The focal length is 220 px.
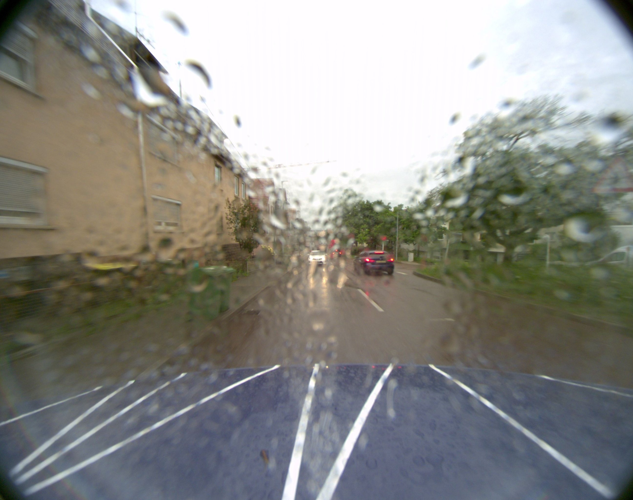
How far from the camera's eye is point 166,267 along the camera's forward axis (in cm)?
782

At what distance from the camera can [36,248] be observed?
4.79 metres

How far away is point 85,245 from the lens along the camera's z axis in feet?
19.0

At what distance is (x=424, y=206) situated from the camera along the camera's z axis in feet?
98.0

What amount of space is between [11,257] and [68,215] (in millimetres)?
1387

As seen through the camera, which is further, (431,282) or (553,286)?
(431,282)

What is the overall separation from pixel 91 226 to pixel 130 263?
1.62 metres

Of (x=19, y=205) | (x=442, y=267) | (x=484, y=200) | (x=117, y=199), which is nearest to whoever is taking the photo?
(x=19, y=205)

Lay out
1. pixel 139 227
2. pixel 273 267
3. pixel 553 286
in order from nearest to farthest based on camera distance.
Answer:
pixel 553 286 → pixel 139 227 → pixel 273 267

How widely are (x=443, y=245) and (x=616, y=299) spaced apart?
33954 millimetres

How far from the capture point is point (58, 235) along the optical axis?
519 centimetres

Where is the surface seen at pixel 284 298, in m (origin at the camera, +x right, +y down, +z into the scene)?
(-1.15, 1.60, 7.70)

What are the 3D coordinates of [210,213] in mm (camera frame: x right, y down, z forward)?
(-6080, -2241, 12614)

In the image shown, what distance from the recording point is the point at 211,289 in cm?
448

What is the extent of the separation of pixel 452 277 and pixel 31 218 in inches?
530

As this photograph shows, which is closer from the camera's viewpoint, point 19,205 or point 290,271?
point 19,205

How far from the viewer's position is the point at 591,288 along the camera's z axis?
5.06 m

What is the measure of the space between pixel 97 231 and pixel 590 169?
49.5ft

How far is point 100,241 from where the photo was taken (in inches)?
245

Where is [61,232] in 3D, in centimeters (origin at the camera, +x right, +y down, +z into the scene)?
(-606, -46, 526)

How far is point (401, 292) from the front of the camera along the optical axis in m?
8.13

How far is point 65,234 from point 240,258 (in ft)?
39.1

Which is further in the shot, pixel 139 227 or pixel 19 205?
pixel 139 227
